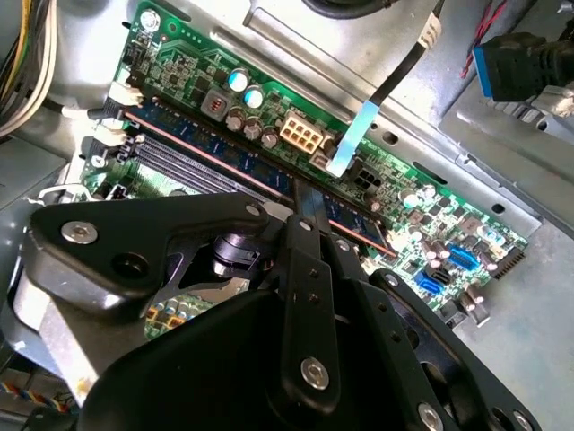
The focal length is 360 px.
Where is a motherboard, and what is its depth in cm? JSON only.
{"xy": [212, 126], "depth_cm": 16.4}
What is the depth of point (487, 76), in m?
0.138
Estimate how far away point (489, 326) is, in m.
0.218
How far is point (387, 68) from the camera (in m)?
0.177
